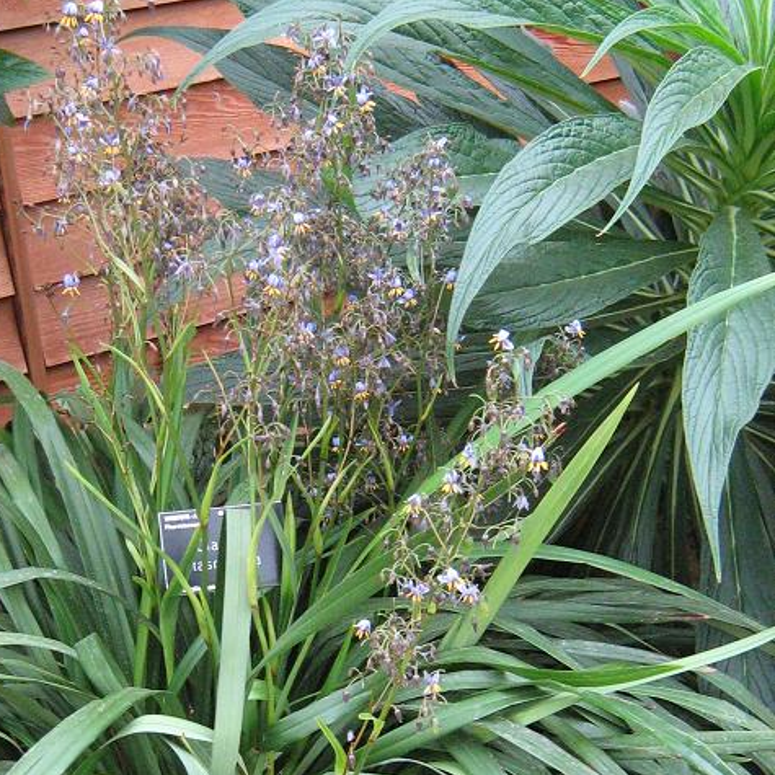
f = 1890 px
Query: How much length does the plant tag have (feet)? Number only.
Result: 0.3
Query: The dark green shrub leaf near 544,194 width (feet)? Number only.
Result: 0.2
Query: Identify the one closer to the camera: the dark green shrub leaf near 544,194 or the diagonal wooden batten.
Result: dark green shrub leaf
